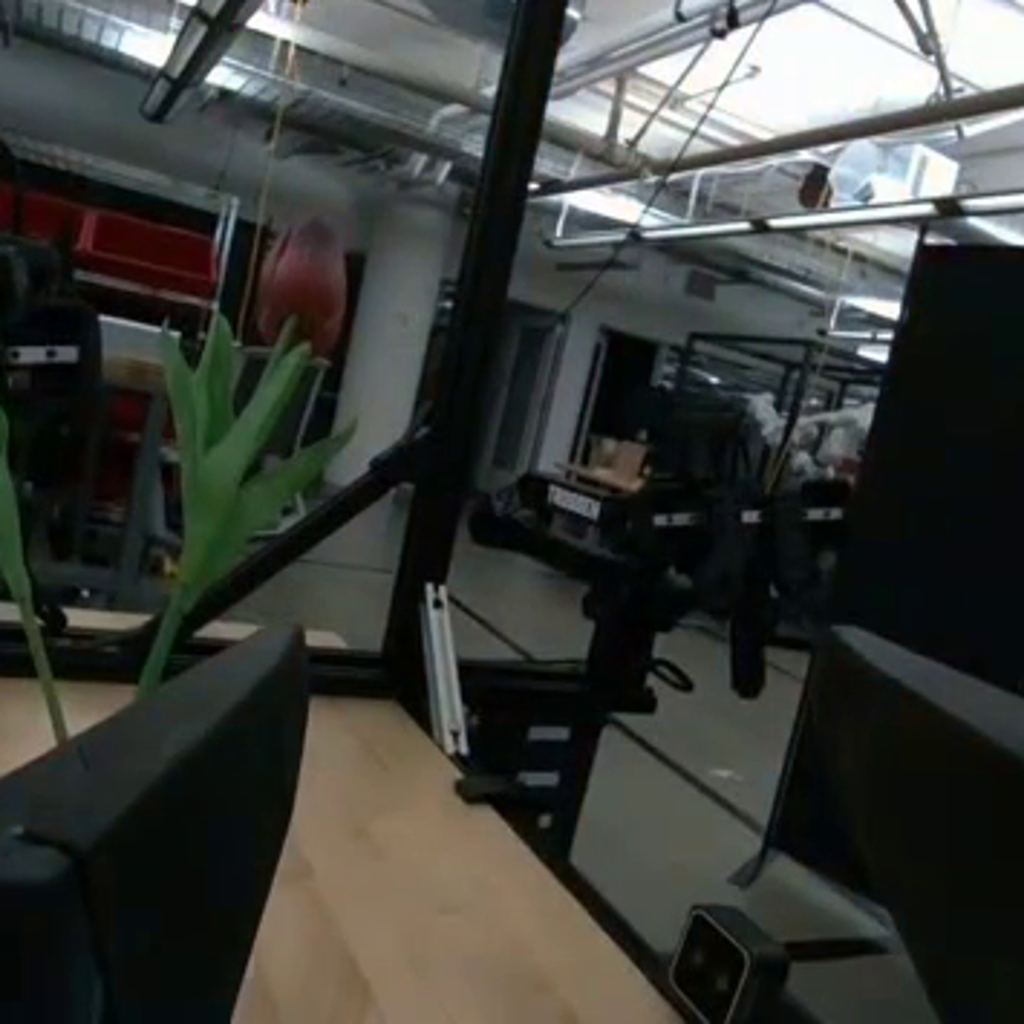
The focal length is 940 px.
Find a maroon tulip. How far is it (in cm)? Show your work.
Position in the image: (301, 275)
Edge pixels: (260, 283), (343, 290)
Size in pixels = sqrt((343 - 260)^2 + (290 - 283)^2) = 83 px
Real size ≈ 3.5 cm
Depth = focal length * real size / size in pixels = 940 * 3.5 / 83 = 39.6 cm
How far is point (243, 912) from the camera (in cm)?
8.6
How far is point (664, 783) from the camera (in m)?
2.987
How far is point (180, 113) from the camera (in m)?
4.867
